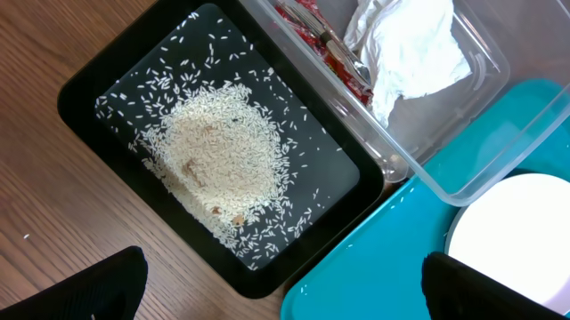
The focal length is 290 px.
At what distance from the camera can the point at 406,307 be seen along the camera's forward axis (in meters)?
0.343

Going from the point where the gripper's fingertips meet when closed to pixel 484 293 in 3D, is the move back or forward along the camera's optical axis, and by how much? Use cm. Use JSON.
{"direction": "back", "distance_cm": 2.8}

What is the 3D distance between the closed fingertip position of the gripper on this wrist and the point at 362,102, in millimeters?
213

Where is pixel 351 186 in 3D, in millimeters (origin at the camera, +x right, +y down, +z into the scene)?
(73, 28, 323)

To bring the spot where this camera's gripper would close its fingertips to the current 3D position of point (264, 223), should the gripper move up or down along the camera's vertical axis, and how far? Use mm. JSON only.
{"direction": "down", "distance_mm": 35}

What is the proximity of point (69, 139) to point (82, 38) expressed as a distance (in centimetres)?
10.2

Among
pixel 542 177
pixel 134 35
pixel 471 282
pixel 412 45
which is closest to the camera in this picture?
pixel 471 282

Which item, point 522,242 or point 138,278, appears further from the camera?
point 522,242

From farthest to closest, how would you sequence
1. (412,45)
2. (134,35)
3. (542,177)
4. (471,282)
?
(542,177)
(412,45)
(134,35)
(471,282)

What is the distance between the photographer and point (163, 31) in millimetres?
282

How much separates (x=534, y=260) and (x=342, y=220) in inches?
9.89

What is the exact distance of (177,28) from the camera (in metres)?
0.289

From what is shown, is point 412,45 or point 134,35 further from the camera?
point 412,45

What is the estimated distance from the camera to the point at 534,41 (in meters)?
0.321

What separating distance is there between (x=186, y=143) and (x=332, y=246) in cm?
19.7

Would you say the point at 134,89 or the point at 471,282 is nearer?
the point at 471,282

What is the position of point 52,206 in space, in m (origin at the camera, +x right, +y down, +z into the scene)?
(-0.246, 0.048, 0.302)

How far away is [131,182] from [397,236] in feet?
0.959

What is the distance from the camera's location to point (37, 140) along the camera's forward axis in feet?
0.963

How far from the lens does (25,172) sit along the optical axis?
0.296m

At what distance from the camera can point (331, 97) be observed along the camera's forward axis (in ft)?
0.943

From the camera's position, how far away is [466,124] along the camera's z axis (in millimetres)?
319

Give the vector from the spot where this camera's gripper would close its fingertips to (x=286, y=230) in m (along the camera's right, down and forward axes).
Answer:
(0.001, 0.044, 0.226)

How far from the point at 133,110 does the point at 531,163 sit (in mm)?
452

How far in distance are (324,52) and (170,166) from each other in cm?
19.3

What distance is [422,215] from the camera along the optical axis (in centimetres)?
33.3

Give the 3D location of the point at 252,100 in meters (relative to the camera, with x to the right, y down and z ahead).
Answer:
(-0.035, -0.064, 0.302)
